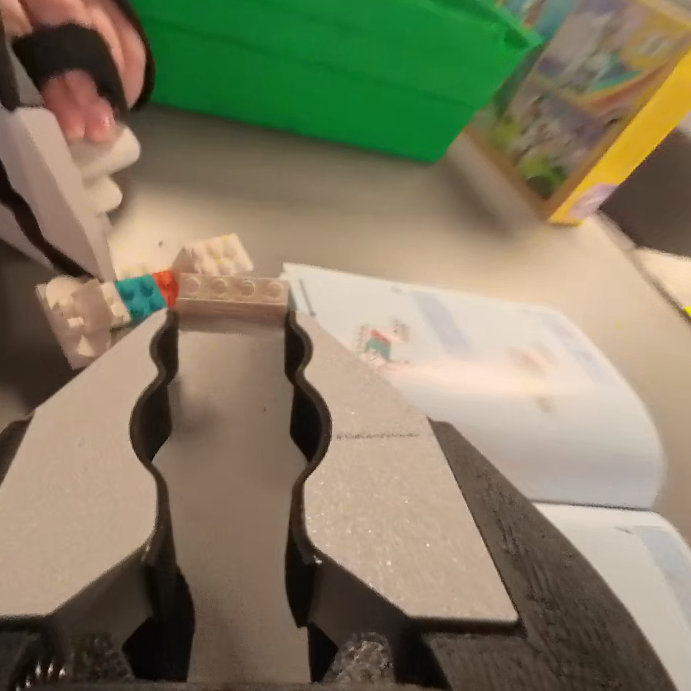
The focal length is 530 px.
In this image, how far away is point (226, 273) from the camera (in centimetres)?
18.7

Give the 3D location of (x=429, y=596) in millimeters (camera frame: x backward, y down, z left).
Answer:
(-68, 31, -9)

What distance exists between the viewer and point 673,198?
0.597 m

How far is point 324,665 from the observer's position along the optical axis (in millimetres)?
160

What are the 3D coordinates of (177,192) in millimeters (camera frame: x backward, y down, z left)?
(-285, -86, 98)

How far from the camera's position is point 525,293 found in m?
0.379

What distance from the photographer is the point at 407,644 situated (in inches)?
2.57

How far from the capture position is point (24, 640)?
5.3cm

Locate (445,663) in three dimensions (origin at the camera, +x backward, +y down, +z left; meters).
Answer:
(-0.062, 0.036, -0.010)

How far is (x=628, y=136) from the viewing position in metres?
0.437

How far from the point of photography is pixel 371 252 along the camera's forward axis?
0.332 m

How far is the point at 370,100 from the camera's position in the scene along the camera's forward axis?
1.287 ft
